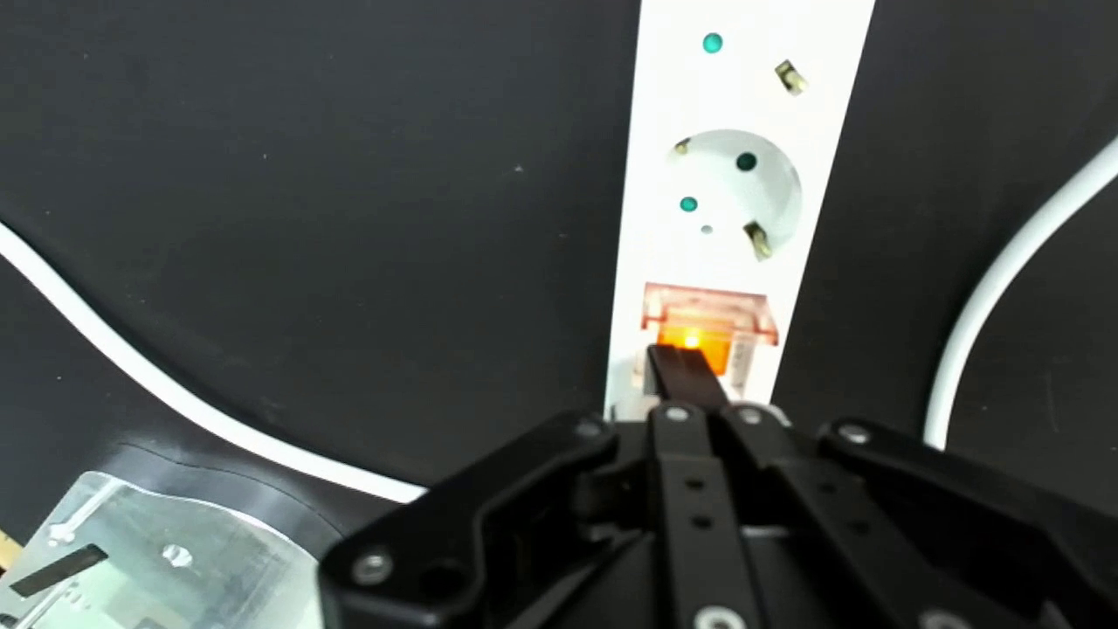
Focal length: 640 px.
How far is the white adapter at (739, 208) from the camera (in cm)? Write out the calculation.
Actual span ≈ 4.9 cm
Edges: (625, 198), (818, 216)
Span in the image = sqrt((818 - 625)^2 + (216 - 198)^2) = 194 px
Depth = focal length * actual span / span in the image = 640 * 4.9 / 194 = 16.2 cm
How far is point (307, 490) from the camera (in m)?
0.309
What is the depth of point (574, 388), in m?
0.248
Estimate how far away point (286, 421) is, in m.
0.286
